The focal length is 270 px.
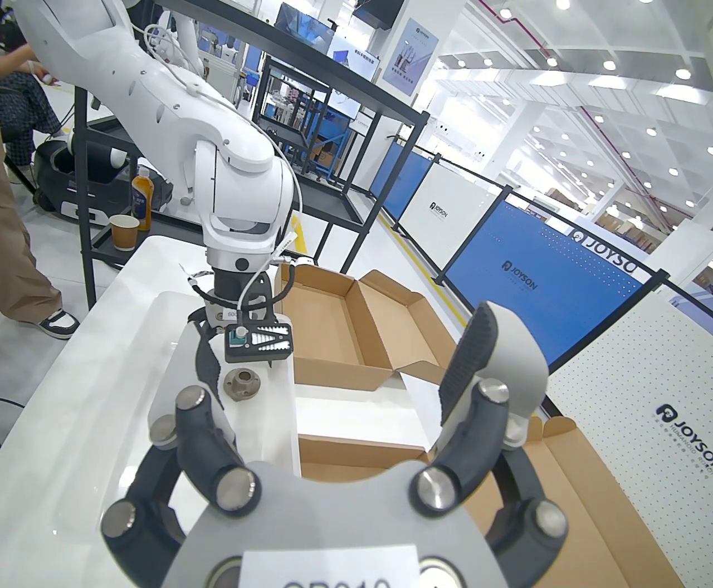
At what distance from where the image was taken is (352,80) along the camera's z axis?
2.001ft

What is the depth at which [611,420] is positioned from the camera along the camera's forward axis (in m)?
1.395

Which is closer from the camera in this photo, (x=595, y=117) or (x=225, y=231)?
(x=225, y=231)

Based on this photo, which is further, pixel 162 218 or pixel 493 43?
pixel 493 43

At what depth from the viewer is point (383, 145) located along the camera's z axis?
3214mm

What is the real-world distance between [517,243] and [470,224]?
1.448ft

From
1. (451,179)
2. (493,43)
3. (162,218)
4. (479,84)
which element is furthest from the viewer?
(479,84)

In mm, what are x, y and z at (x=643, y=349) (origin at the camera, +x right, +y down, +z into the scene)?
(1600, 357, 1371)

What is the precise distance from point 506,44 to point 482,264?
3588 millimetres

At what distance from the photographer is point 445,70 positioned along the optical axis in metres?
4.863

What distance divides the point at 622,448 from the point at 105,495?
210.5cm

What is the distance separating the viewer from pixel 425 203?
9.485ft

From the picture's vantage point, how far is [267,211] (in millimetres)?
301

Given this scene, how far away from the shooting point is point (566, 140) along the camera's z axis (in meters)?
4.691

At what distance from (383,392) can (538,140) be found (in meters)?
6.113

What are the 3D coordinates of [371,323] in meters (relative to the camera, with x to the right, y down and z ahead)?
(0.040, 0.085, 0.589)

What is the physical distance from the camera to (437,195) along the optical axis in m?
2.760

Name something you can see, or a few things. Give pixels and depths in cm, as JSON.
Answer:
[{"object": "hub", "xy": [240, 383], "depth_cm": 38.9}]
